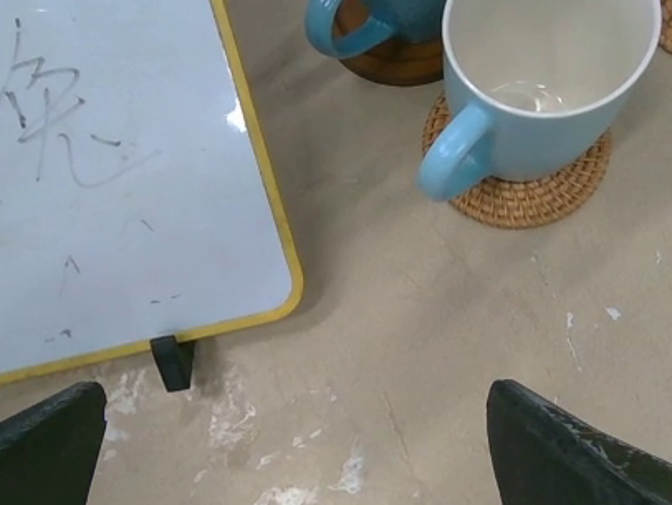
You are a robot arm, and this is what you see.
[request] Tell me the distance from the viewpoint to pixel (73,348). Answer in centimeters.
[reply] 34.0 cm.
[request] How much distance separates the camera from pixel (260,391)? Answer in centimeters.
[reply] 34.9 cm.
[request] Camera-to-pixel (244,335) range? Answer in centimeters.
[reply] 35.9 cm.
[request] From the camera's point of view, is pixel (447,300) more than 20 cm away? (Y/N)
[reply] Y.
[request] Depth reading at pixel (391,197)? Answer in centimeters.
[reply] 36.6 cm.
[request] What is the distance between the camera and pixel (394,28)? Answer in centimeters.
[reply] 35.7 cm.
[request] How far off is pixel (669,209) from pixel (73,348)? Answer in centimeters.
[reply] 32.3 cm.
